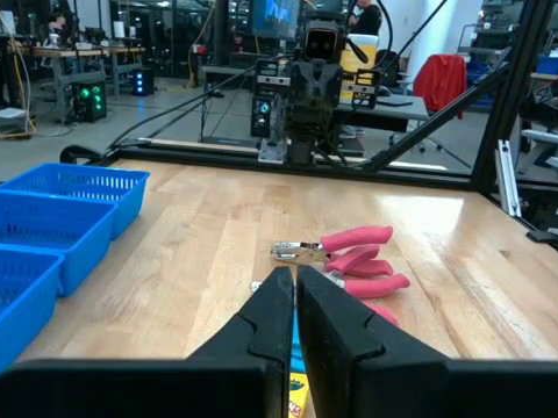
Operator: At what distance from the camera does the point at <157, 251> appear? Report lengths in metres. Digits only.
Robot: 0.439
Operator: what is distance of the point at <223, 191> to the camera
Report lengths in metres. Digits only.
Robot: 0.634
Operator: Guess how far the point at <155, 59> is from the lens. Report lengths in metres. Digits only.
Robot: 4.214
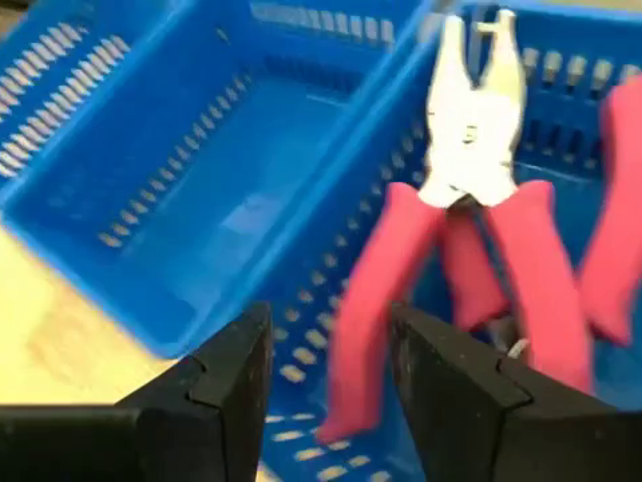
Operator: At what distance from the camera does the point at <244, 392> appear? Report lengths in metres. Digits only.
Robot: 0.070
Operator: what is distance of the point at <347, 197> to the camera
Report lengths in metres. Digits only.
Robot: 0.135
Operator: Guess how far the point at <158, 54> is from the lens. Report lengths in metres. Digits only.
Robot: 0.190
